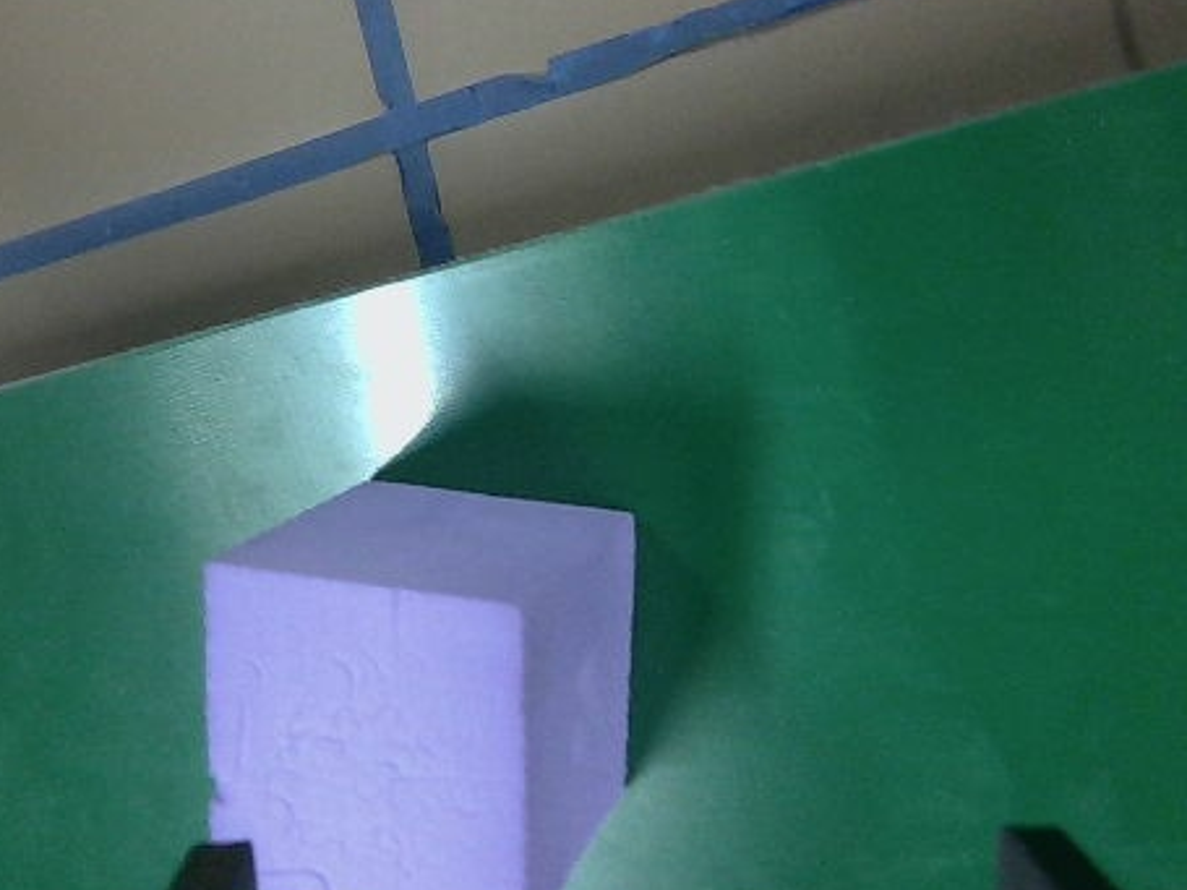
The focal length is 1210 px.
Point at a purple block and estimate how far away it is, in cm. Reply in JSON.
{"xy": [416, 645], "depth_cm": 19.3}
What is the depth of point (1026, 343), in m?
0.209
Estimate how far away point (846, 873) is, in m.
0.234
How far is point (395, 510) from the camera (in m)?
0.236
